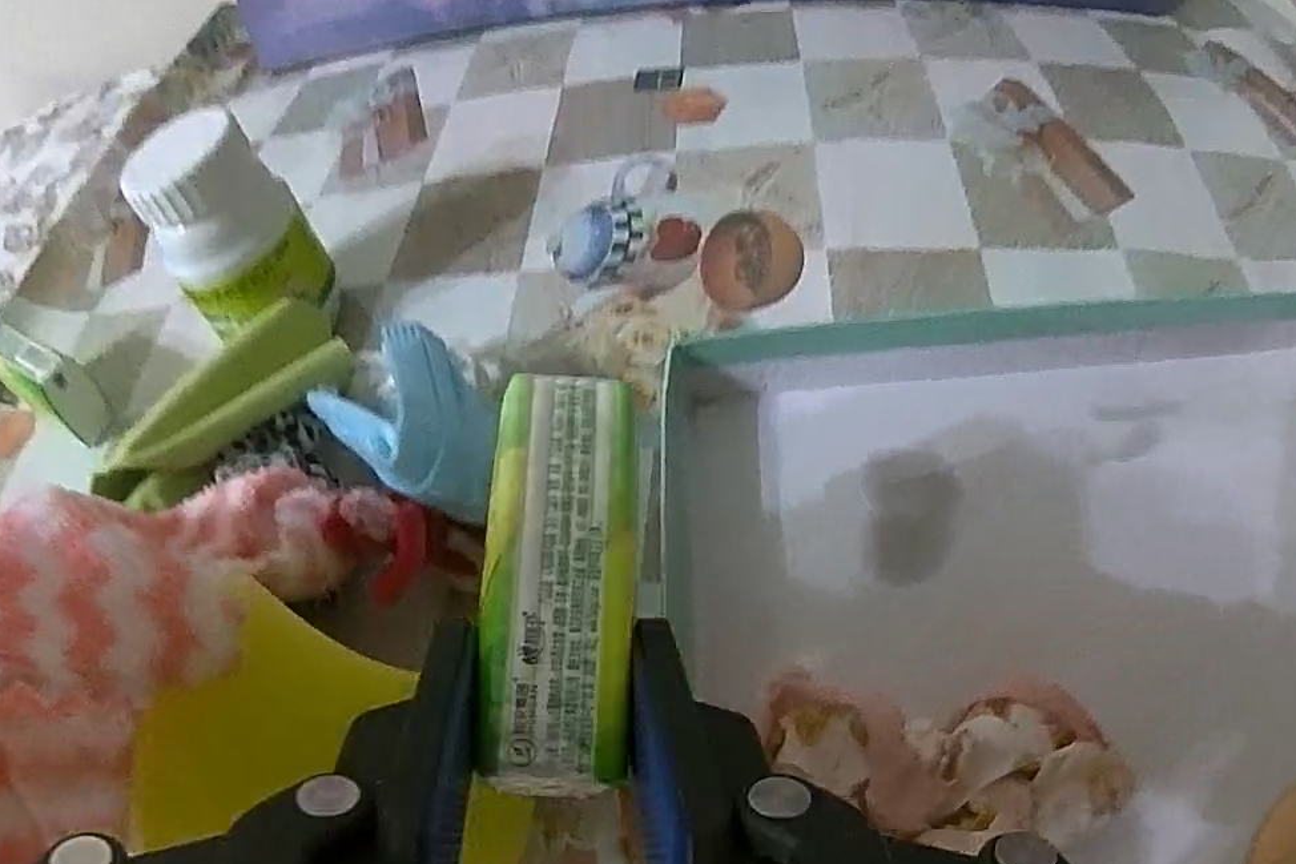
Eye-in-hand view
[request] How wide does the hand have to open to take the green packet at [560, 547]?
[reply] About 2.2 cm, judging by the image.
